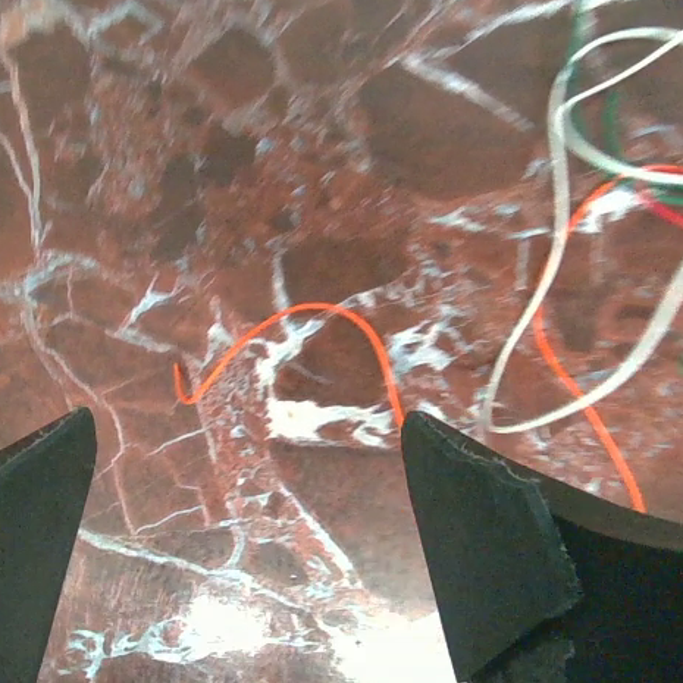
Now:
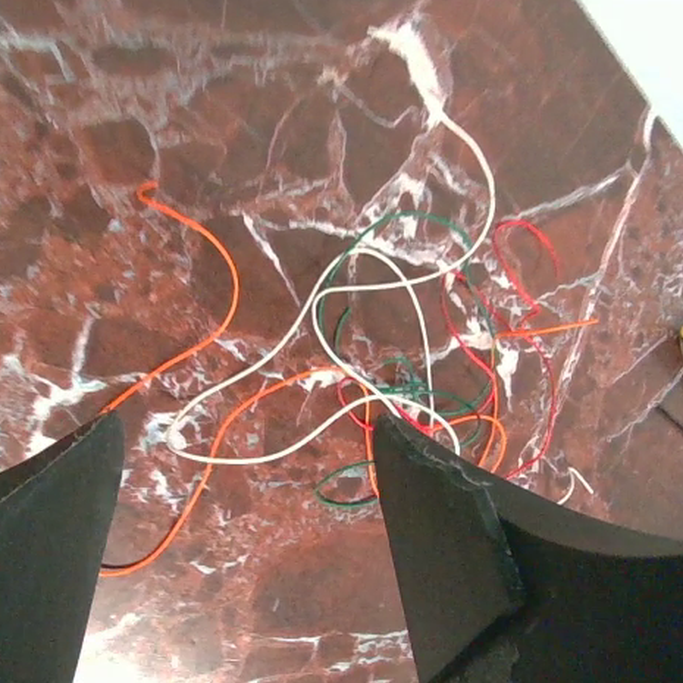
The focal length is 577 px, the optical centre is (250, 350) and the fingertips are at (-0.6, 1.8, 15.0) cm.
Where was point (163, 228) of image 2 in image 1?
[314, 122]
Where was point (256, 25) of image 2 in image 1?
out of view
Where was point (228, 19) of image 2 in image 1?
out of view
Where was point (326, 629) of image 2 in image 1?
out of view
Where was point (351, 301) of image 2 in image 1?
[614, 89]
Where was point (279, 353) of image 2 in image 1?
[528, 201]
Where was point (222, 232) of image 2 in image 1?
[386, 92]
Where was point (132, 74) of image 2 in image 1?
out of view
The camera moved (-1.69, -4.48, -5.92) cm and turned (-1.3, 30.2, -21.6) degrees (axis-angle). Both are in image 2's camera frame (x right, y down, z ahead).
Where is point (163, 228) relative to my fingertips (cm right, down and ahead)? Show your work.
In image 1: (314, 122)
Lens distortion: small
Without the rotation = (314, 122) rotated by (1.3, -30.2, 21.6) degrees = (94, 79)
Disparity in y = 79 − 228 = -149 px
Pixels from centre = 79 − 350 = -271 px
Depth = (focal length × move down − pixels from centre × move ahead) / disparity = (577 × (-4.48) − (-271) × (-5.92)) / (-149) = (-2584.96 − 1604.32) / (-149) = -4189.28 / (-149) = 28.1 cm
Right of the camera = (x − centre x) × depth / focal length = (163 − 250) × 28.1 / 577 = -4.2 cm
Down from the camera = (y − centre y) × depth / focal length = (228 − 350) × 28.1 / 577 = -5.9 cm
From the fingertips = (right, down, depth) − fingertips = (-4.2, -5.9, 28.1) − (-0.6, 1.8, 15.0) = (-3.6, -7.7, 13.1) cm
Between the fingers? no
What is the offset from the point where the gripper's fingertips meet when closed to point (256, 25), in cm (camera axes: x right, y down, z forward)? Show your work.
In image 1: out of view, so can't triangulate
Estimated depth ≈ 28.7 cm
Right of the camera = (x − centre x) × depth / focal length = (256 − 250) × 28.7 / 577 = 0.3 cm
Down from the camera = (y − centre y) × depth / focal length = (25 − 350) × 28.7 / 577 = -16.2 cm
From the fingertips = (right, down, depth) − fingertips = (0.3, -16.2, 28.7) − (-0.6, 1.8, 15.0) = (0.9, -18.0, 13.7) cm
Between the fingers? no
